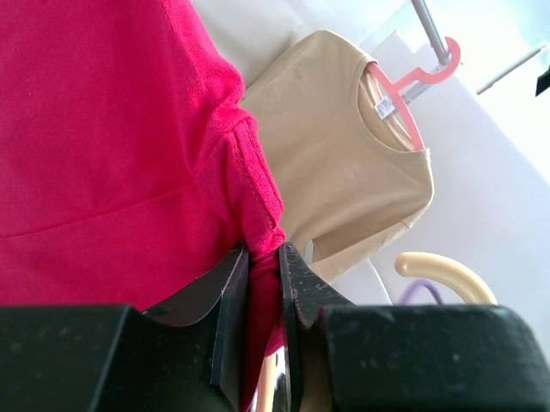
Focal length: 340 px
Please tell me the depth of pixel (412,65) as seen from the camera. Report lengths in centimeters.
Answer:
76.0
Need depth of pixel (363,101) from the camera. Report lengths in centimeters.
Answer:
62.4
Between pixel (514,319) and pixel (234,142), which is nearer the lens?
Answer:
pixel (514,319)
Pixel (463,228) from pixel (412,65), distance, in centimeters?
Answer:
38.2
